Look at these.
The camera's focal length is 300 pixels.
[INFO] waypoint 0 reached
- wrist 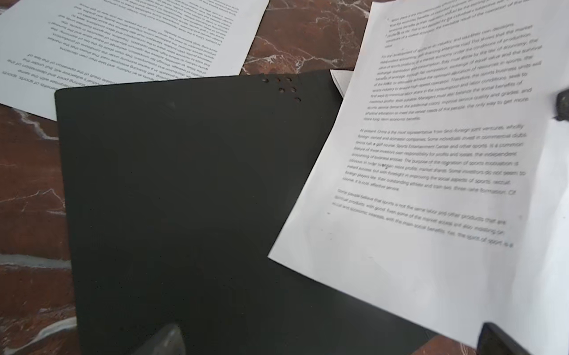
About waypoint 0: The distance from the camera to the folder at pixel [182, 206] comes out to 0.264 meters.
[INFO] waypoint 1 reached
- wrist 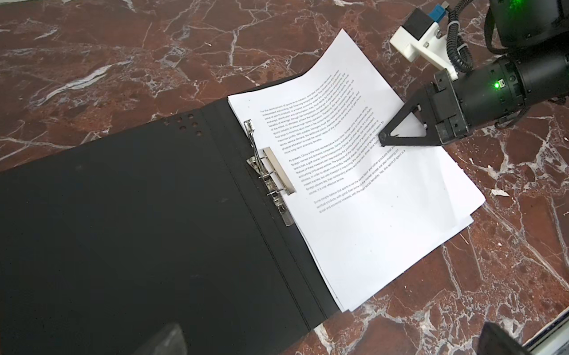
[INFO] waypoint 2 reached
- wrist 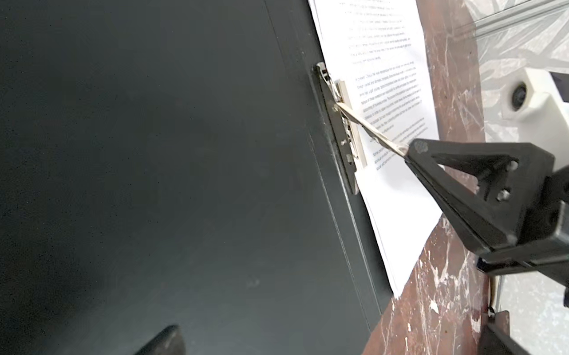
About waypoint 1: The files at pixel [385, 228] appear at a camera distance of 0.360 meters.
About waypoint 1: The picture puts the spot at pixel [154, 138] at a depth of 0.410 meters.
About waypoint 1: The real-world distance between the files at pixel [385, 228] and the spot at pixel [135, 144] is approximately 0.328 meters.
